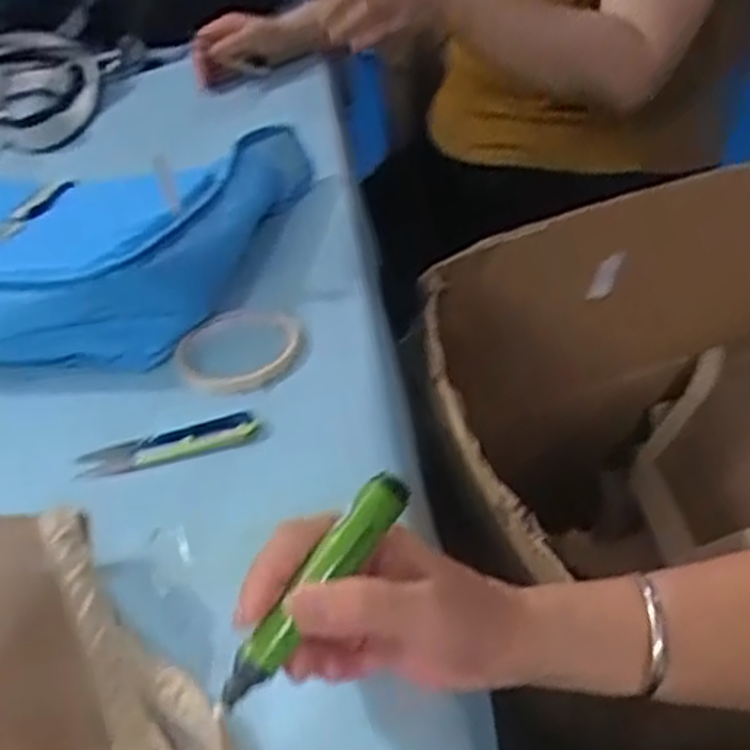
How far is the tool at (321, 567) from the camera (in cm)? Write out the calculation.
Edge pixels: (400, 478), (219, 710)
True size across the view ~ 12.0 cm
Apparent size = sqrt((400 - 219)**2 + (710 - 478)**2) = 294 px
Focal length ~ 890 px
Depth = focal length * true size / apparent size = 890 * 12.0 / 294 = 36.3 cm
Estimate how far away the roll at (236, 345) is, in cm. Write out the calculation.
Edge pixels: (179, 374), (302, 327)
True size across the view ~ 9.6 cm
Apparent size = sqrt((302 - 179)**2 + (374 - 327)**2) = 132 px
Depth = focal length * true size / apparent size = 890 * 9.6 / 132 = 64.7 cm
